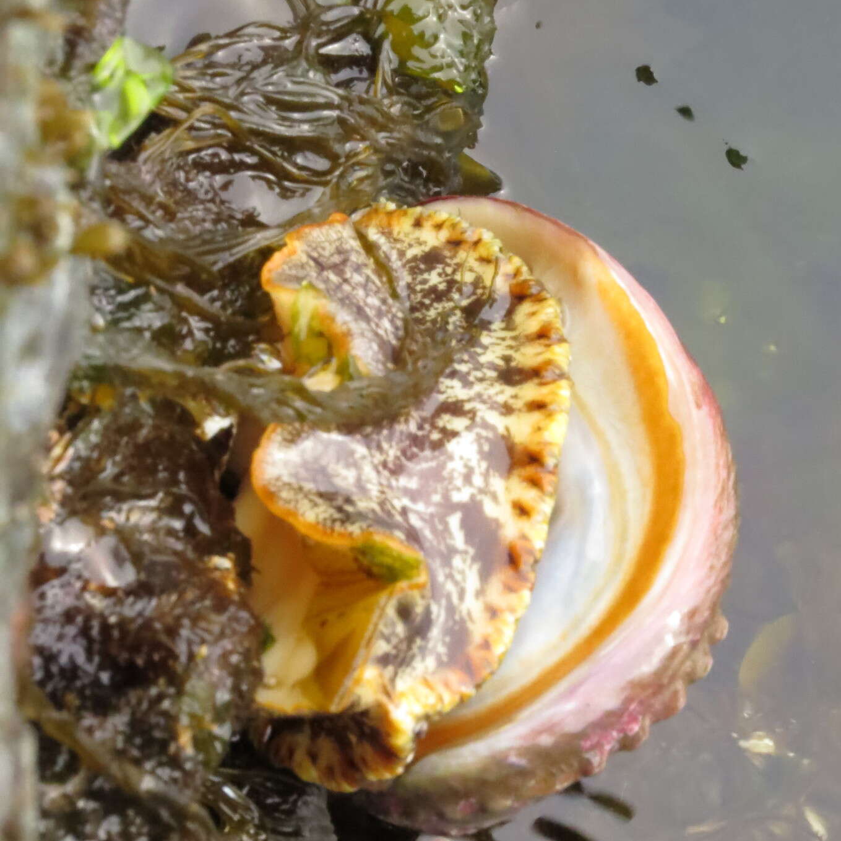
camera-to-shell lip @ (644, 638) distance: 18.1 cm
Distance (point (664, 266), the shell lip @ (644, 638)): 5.8 cm
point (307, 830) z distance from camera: 17.8 cm
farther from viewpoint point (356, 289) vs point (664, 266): point (664, 266)
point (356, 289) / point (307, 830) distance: 5.9 cm
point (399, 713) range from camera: 15.8 cm
